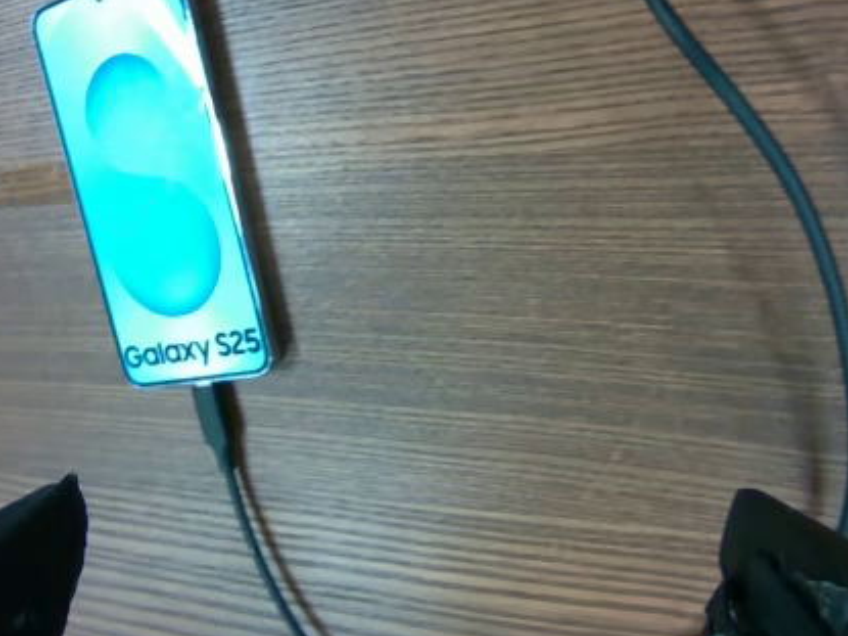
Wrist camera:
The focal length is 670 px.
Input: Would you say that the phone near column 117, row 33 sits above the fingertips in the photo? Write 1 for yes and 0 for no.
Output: 1
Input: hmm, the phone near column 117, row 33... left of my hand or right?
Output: left
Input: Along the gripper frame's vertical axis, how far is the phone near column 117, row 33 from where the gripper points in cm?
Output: up: 5.3 cm
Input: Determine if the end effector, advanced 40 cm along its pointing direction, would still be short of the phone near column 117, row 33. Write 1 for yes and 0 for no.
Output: 0
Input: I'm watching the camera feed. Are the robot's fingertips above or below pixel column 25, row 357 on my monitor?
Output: below
